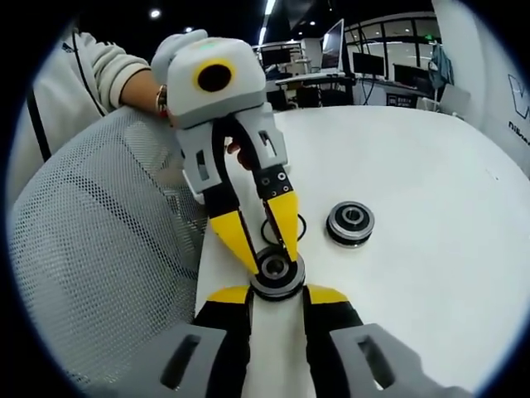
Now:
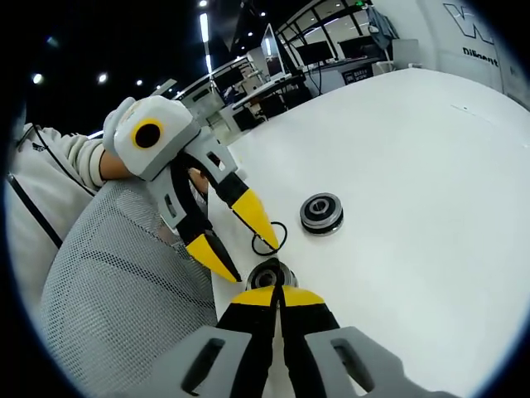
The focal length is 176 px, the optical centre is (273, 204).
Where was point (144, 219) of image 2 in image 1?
[147, 157]
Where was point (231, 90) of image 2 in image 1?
[274, 68]
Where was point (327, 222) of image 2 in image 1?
[354, 236]
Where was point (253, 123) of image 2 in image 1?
[284, 107]
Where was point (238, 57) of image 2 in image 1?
[291, 40]
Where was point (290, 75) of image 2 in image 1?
[343, 74]
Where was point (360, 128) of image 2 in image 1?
[400, 152]
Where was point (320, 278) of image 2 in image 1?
hidden
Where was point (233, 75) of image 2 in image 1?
[282, 55]
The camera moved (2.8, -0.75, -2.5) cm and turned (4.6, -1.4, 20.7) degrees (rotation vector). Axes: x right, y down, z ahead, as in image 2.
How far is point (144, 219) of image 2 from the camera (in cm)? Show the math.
Same point in image 1: (147, 157)
Lens distortion: too large to triangulate
Estimated depth ≈ 22.4 cm
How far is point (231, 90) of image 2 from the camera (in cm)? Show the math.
Same point in image 1: (274, 68)
Lens distortion: too large to triangulate
Estimated depth ≈ 312.9 cm
